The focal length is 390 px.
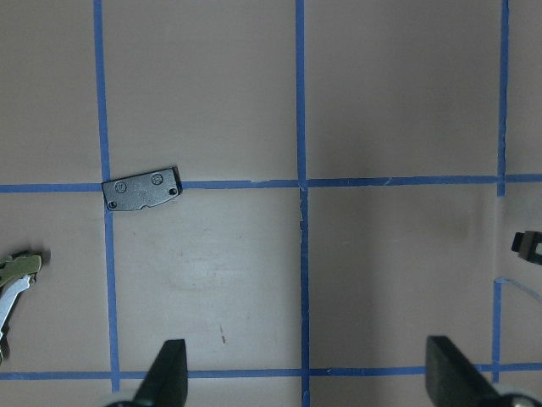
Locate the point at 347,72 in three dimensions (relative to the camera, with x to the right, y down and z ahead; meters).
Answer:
(0.089, -0.159, 0.470)

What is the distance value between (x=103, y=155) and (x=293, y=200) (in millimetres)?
238

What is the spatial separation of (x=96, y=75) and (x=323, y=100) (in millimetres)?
275

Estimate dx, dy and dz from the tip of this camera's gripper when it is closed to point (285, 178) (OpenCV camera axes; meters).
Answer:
(0.003, -0.090, 0.320)

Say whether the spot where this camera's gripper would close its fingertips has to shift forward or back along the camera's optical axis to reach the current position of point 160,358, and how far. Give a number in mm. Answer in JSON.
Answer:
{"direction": "back", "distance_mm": 31}

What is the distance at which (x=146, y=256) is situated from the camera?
488 mm

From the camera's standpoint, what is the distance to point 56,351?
1.630ft

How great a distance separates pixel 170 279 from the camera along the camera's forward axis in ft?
1.607

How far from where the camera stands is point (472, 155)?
0.478 m

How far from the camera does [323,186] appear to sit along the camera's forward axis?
1.577 ft

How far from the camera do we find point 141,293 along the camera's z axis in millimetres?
491

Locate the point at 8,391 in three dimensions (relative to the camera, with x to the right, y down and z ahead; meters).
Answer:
(-0.340, 0.239, 0.500)

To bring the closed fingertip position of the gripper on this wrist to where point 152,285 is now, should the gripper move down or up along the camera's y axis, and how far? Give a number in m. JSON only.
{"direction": "down", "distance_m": 0.043}

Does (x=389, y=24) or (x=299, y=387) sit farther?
(x=299, y=387)

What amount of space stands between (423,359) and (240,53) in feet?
1.449

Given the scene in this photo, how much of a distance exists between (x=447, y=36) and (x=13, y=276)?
594 mm

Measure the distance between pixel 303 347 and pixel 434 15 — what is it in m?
0.433

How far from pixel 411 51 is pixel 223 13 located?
0.228 meters

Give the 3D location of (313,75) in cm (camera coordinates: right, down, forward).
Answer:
(4.9, -15.5, 47.1)

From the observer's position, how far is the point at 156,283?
49.0cm

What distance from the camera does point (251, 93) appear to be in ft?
1.550

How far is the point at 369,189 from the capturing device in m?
0.481

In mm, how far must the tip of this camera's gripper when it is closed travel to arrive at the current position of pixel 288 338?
353
